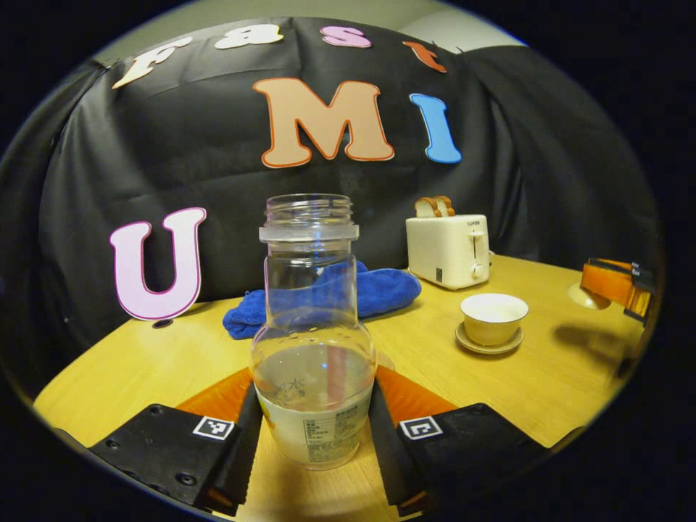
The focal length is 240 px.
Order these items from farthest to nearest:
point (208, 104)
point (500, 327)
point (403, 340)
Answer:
point (208, 104), point (403, 340), point (500, 327)

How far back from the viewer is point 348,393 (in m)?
0.082

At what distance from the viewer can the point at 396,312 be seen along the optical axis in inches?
16.04

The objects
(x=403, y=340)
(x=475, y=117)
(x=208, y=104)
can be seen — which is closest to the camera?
(x=403, y=340)

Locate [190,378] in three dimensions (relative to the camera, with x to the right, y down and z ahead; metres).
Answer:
(-0.201, 0.178, 0.216)

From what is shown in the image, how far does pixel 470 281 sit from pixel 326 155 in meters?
0.476

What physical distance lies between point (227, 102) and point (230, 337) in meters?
0.637

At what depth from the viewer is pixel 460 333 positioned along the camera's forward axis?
269mm

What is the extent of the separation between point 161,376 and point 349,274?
1.085 feet

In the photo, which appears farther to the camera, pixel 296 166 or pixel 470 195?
pixel 470 195

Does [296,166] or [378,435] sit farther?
[296,166]

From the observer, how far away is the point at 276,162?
1.568ft

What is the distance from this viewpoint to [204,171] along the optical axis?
18.10 inches

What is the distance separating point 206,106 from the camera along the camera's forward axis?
1.289ft

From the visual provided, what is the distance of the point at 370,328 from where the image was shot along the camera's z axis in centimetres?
35.2

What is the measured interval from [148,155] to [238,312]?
1.798 feet

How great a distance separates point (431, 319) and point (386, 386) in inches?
11.45

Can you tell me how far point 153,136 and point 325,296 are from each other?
70.6 cm

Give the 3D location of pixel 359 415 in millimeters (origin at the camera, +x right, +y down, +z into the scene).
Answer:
(9, 83, 88)

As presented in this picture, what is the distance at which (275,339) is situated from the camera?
85 mm

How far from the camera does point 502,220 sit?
769 millimetres

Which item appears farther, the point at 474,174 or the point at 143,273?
the point at 474,174

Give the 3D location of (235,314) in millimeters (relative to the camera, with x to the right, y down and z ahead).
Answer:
(-190, 104, 355)
